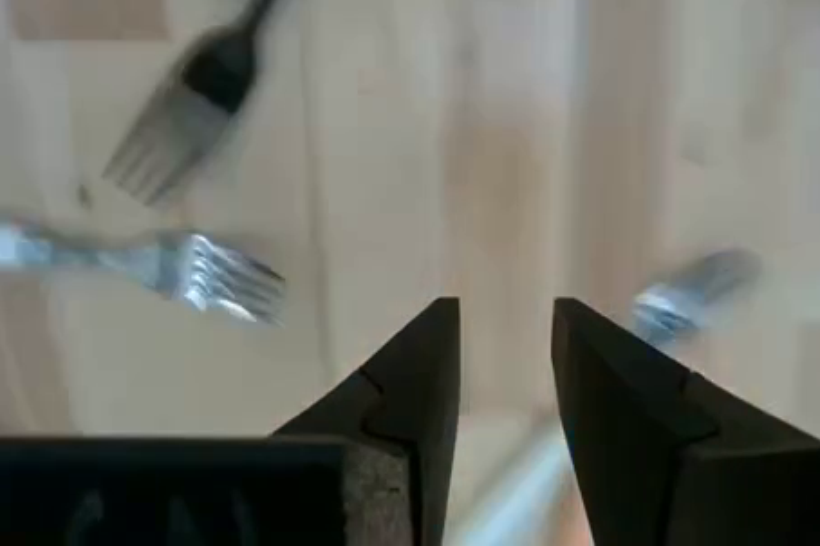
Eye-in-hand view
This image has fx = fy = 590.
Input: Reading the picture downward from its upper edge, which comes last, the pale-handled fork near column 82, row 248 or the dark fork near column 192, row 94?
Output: the pale-handled fork
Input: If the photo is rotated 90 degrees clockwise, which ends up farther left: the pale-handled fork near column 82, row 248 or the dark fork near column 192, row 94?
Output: the pale-handled fork
